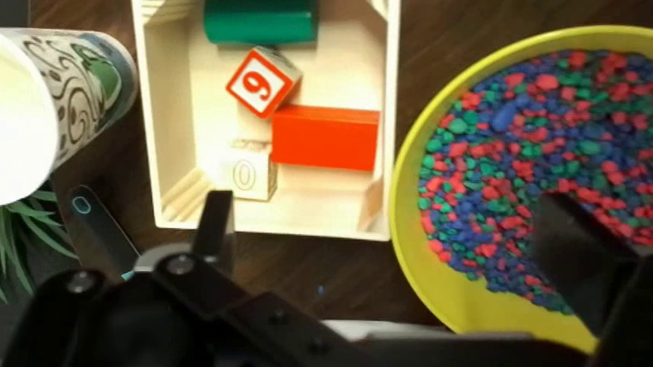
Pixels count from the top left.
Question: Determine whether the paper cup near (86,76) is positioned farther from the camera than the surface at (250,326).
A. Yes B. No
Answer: A

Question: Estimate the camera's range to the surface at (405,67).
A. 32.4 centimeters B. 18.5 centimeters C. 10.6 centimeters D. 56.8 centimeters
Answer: A

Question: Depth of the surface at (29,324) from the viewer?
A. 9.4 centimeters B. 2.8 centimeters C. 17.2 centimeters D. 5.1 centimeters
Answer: A

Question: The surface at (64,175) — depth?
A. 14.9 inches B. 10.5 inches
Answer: A

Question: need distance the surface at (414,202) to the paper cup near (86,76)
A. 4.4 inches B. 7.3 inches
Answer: B

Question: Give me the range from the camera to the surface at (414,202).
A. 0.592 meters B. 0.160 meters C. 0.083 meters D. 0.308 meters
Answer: D

